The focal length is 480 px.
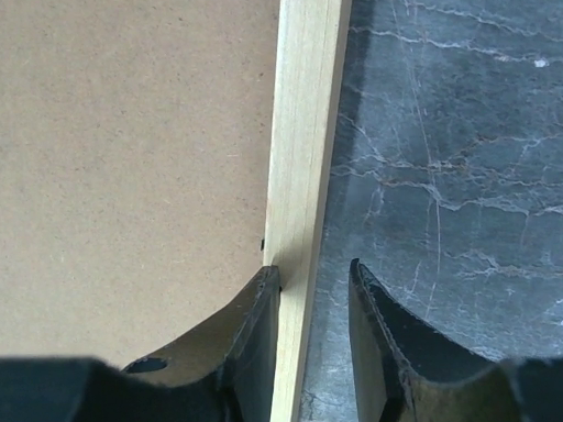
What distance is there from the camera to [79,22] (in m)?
0.144

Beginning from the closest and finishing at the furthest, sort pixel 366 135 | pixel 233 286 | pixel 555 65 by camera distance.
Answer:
1. pixel 555 65
2. pixel 366 135
3. pixel 233 286

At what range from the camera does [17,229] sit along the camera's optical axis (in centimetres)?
18.9

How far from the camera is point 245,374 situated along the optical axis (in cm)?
7.9

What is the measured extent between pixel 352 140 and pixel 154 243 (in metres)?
0.080

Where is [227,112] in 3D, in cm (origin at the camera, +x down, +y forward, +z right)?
(-2.9, 14.4, -1.6)

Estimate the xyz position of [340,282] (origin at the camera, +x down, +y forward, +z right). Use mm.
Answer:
(25, 165, 21)

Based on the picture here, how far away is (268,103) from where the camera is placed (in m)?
0.140

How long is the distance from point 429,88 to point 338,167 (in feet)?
0.117

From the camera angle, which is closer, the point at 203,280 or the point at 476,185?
the point at 476,185

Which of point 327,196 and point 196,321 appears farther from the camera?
point 196,321

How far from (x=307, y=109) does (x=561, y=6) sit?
68mm

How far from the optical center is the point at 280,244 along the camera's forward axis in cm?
15.1

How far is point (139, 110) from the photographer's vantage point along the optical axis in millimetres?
151

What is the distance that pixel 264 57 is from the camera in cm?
13.5

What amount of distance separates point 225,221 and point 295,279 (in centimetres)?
3.1

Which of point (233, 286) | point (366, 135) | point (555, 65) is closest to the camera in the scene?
point (555, 65)

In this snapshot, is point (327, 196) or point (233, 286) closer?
point (327, 196)

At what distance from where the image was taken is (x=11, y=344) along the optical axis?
0.223m

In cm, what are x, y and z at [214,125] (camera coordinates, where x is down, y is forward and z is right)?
(-2.6, 14.7, -2.0)

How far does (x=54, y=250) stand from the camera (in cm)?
18.8

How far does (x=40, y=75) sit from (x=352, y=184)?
10.4 centimetres

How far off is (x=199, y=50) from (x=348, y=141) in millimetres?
50
